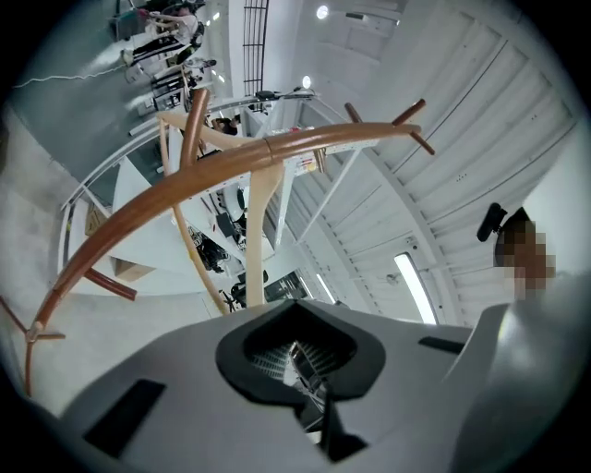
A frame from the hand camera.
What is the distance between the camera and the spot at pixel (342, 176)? About 84.9 centimeters from the camera.
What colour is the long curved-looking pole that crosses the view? The long pole is brown.
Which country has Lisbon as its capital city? Portugal
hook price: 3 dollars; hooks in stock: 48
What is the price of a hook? The price of a hook is 3 dollars.
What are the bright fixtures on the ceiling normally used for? They are normally used to light up the room.
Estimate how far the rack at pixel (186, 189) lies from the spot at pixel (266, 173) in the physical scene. It comes to 8.7 centimeters.
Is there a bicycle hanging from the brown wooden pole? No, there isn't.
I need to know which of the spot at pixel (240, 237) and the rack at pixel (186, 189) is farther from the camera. The spot at pixel (240, 237) is farther.
